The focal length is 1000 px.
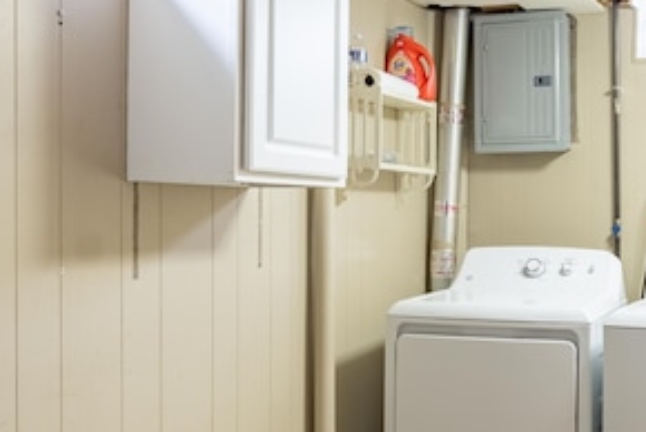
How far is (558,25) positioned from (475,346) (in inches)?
56.7

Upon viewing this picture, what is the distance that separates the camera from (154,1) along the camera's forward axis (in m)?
2.40

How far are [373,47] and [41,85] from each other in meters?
1.60

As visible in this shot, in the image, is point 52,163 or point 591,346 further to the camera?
point 591,346

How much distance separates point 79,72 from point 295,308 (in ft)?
3.60

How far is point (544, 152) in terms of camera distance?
12.9ft

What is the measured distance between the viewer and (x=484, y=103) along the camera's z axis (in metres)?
3.97

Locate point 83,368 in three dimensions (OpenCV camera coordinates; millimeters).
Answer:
(-516, 335, 2256)

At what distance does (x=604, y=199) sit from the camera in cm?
383

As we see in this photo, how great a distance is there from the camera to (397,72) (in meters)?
3.54

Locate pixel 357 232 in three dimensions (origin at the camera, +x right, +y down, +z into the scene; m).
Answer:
(0.12, 0.06, 3.47)

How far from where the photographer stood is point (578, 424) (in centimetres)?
292

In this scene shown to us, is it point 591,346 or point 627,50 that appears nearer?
point 591,346

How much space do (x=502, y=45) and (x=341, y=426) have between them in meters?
1.63

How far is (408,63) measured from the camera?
11.7 ft

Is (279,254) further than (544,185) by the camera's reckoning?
No

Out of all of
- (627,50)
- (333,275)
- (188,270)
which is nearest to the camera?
(188,270)

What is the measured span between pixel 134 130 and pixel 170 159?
112mm

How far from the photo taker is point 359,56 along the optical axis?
3.16 m

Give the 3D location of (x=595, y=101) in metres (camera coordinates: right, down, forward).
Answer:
(1.08, -0.46, 3.88)

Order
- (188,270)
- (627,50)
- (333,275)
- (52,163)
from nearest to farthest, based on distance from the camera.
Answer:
(52,163) → (188,270) → (333,275) → (627,50)

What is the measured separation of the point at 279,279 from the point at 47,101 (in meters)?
1.02

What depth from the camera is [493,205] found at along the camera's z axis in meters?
4.06
